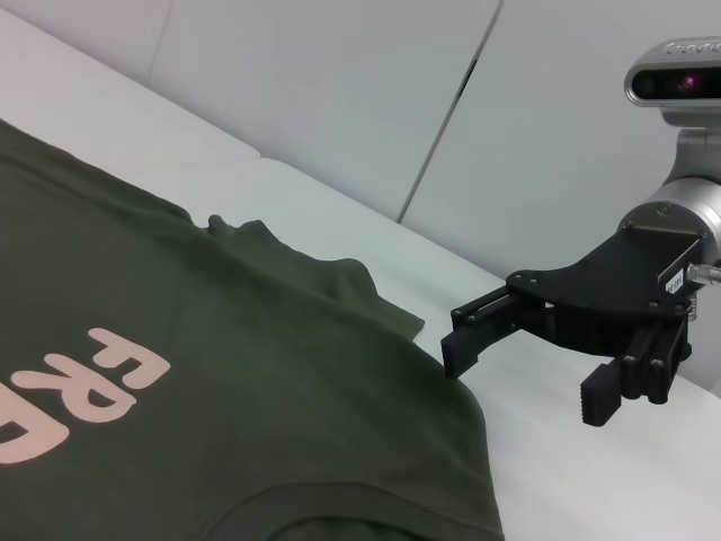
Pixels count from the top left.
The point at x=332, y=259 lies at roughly 61.0 centimetres from the camera.
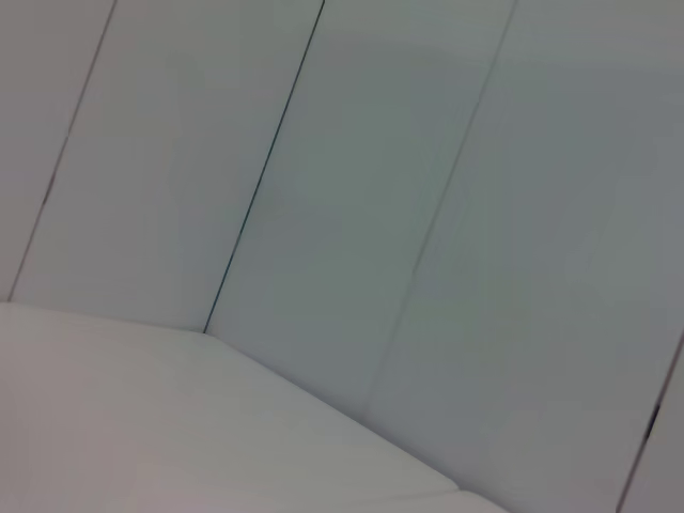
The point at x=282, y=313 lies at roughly 116.4 centimetres from the camera.
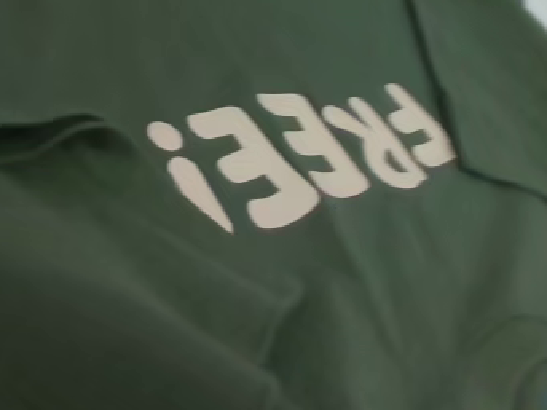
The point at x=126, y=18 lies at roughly 37.8 centimetres from the camera.
